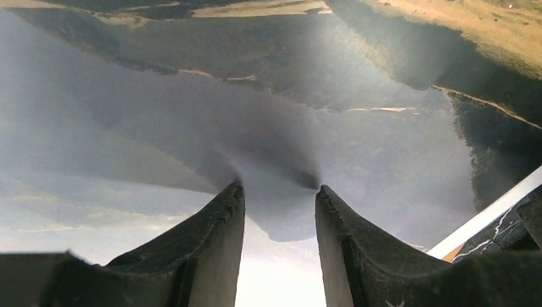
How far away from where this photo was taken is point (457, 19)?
107mm

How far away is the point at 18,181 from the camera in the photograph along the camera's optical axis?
0.433 ft

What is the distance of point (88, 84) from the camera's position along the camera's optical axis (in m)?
0.110

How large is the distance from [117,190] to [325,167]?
8.1cm

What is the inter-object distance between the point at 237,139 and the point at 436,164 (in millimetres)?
84

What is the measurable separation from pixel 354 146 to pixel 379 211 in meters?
0.046

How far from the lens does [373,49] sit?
0.111 meters

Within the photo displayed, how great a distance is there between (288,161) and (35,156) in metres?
0.088

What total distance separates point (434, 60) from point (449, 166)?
5.6 cm

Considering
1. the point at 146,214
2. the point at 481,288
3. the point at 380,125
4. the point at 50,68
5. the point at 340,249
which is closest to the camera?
the point at 481,288

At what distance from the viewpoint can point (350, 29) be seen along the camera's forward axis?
106 mm

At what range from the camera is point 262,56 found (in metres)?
0.109

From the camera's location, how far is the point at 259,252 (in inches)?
7.14

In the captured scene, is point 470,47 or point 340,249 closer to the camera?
point 340,249

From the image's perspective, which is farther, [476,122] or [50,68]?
[476,122]

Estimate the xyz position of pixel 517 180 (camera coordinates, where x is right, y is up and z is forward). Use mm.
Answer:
(115, -13, 164)

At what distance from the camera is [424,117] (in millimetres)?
132

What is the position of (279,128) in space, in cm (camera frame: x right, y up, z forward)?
(0.3, 0.9, 12.9)

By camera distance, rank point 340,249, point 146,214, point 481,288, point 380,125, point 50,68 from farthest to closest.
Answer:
point 146,214 > point 380,125 > point 50,68 > point 340,249 > point 481,288

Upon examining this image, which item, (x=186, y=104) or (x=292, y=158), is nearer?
(x=186, y=104)

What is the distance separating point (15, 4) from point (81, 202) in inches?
3.00

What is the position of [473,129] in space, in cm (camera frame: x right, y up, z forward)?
(7.9, 0.9, 13.9)

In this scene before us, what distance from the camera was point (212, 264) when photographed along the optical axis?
3.33 inches
